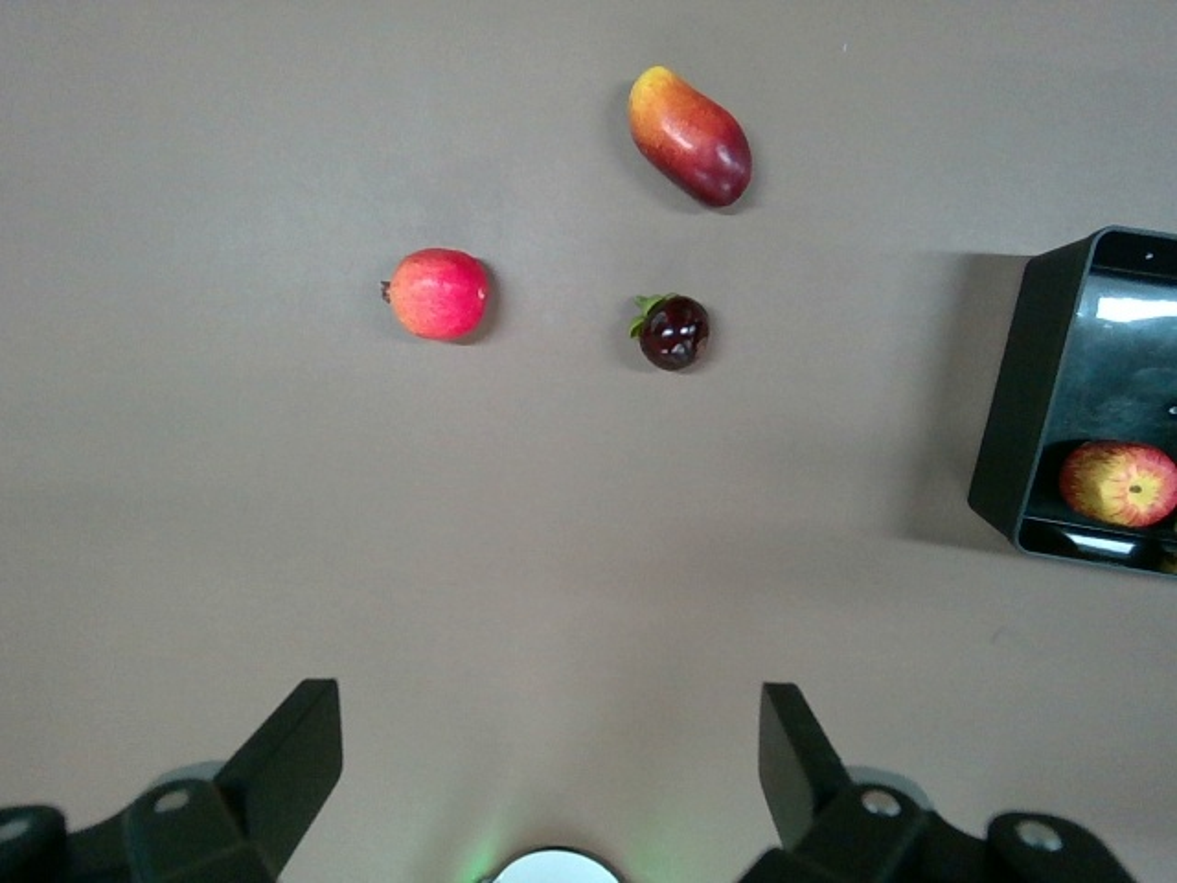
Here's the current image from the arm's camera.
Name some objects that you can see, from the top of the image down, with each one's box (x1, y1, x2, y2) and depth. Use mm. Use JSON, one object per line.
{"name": "red yellow apple", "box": [629, 66, 752, 208], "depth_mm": 543}
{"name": "black plastic bin", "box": [969, 226, 1177, 574], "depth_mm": 602}
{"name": "red yellow apple", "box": [384, 248, 489, 340], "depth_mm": 566}
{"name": "red yellow apple", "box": [1059, 442, 1177, 528], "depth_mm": 553}

